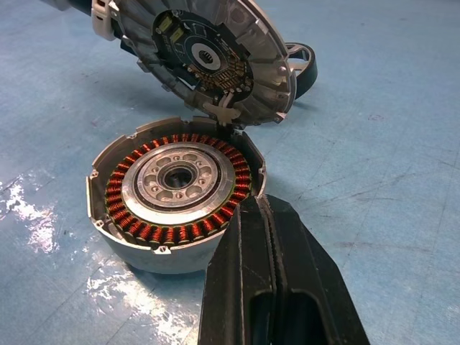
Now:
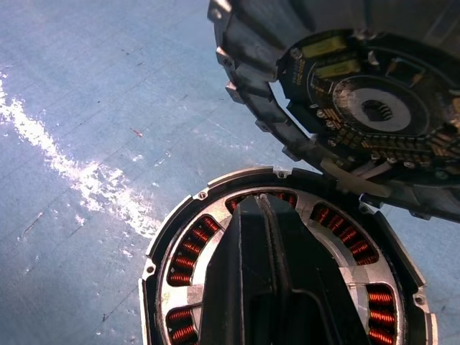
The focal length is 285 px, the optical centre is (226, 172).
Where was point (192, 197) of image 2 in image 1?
[125, 137]
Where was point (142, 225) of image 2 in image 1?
hidden
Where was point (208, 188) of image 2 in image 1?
[137, 132]
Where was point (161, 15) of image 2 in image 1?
[113, 50]
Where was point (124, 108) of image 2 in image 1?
[83, 110]
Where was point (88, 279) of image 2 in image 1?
[54, 213]
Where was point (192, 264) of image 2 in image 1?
[126, 174]
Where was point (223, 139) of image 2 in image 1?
hidden
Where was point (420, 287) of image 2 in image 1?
[262, 164]
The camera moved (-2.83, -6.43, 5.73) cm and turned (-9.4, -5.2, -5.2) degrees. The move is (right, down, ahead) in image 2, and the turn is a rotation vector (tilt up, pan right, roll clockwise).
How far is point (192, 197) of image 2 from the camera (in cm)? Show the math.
Same point in image 1: (125, 137)
Lens distortion: small
Without the rotation = (125, 137) rotated by (9.4, 5.2, 5.2) degrees = (156, 82)
Parallax in y = 82 - 197 = -115 px
Pixels from centre = 82 - 172 = -90 px
Depth = (focal length * move down - pixels from centre * move ahead) / parallax = (285 * (-6.43) - (-90) * 5.73) / (-115) = (-1832.55 - (-515.7)) / (-115) = -1316.85 / (-115) = 11.5 cm
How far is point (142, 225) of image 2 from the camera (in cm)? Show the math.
Same point in image 1: hidden, so can't triangulate
Depth by eye: about 14.6 cm
